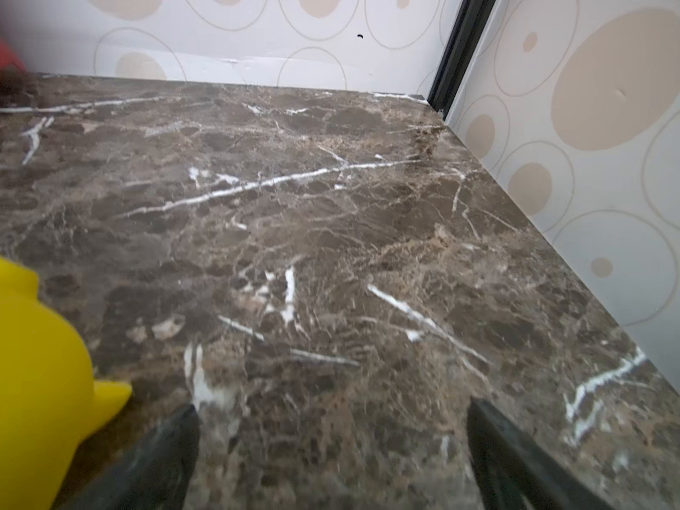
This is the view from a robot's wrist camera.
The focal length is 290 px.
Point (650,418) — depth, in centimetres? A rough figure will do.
about 17 cm

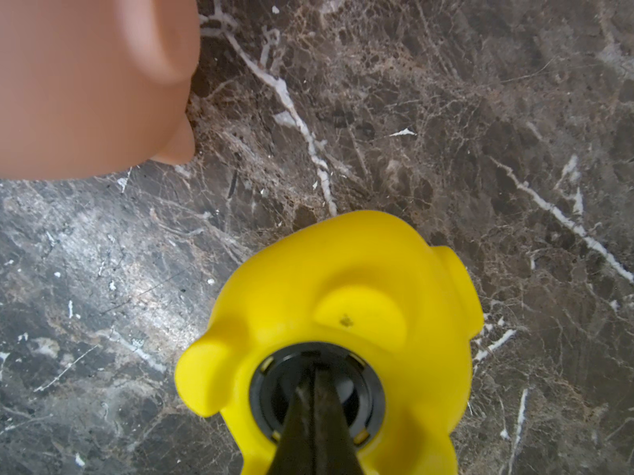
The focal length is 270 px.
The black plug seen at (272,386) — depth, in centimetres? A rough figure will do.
about 9 cm

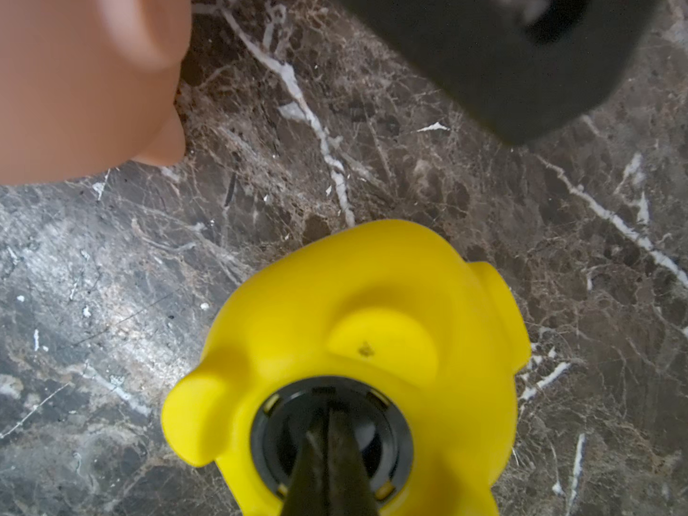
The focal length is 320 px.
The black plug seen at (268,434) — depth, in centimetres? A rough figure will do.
about 9 cm

